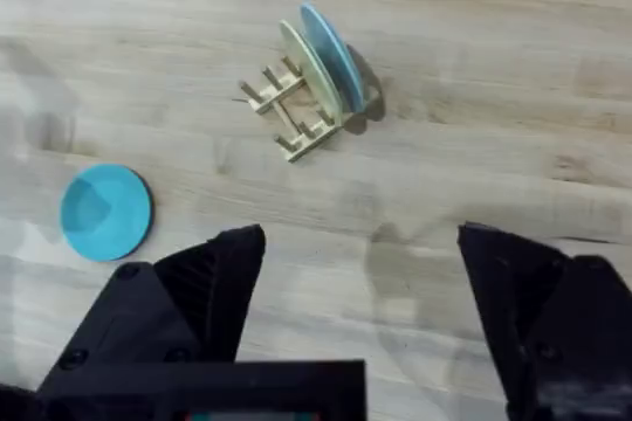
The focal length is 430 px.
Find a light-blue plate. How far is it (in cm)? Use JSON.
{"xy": [108, 209], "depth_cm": 51.0}
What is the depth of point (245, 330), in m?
0.483
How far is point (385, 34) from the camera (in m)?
0.482
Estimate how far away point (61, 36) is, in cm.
53.8
